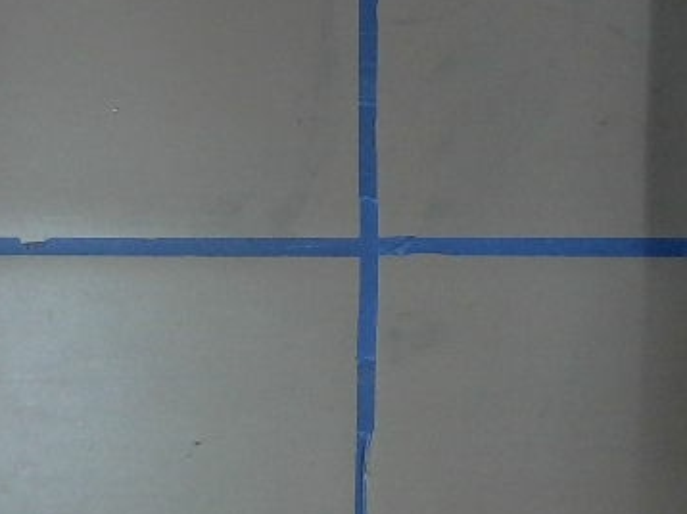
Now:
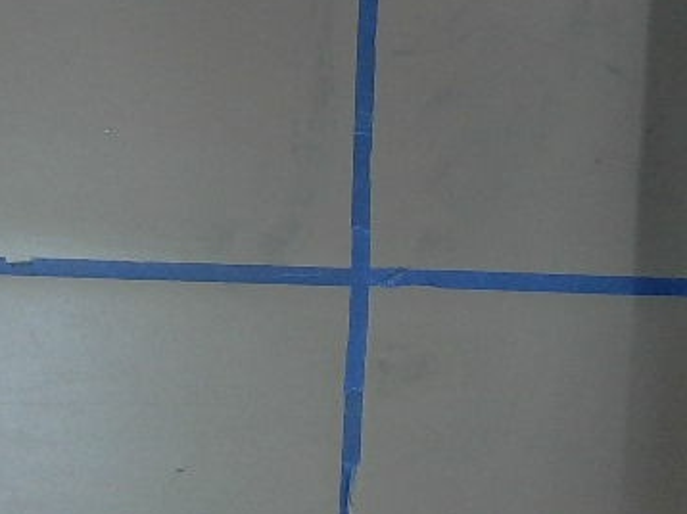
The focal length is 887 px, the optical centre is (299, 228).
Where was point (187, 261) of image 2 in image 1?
[197, 237]
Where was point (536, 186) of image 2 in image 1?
[542, 151]
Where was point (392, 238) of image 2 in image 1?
[399, 207]
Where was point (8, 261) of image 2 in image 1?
[23, 242]
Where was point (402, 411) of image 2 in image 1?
[415, 379]
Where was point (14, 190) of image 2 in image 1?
[26, 172]
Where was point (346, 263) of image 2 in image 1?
[354, 233]
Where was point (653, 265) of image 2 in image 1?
[664, 226]
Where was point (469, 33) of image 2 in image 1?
[470, 0]
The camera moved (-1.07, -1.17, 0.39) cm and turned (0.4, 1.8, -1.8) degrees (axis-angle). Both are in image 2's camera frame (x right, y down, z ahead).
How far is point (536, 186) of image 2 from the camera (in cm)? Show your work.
Match in image 1: (542, 151)
Lens distortion: small
Without the rotation = (542, 151) rotated by (-0.4, -1.8, 1.8) degrees = (514, 165)
Parallax in x = 514 - 536 = -22 px
Pixels from centre = 514 - 299 = 215 px
Depth = (focal length * move right - pixels from centre * move ahead) / parallax = (887 * (-1.07) - 215 * 0.39) / (-22) = (-949.09 - 83.85) / (-22) = -1032.94 / (-22) = 47.0 cm
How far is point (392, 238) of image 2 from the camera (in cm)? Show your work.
Match in image 1: (399, 207)
Lens distortion: small
Without the rotation = (399, 207) rotated by (-0.4, -1.8, 1.8) degrees = (371, 216)
Parallax in y = 216 - 238 = -22 px
Pixels from centre = 216 - 228 = -12 px
Depth = (focal length * move down - pixels from centre * move ahead) / parallax = (887 * (-1.17) - (-12) * 0.39) / (-22) = (-1037.79 - (-4.68)) / (-22) = -1033.11 / (-22) = 47.0 cm
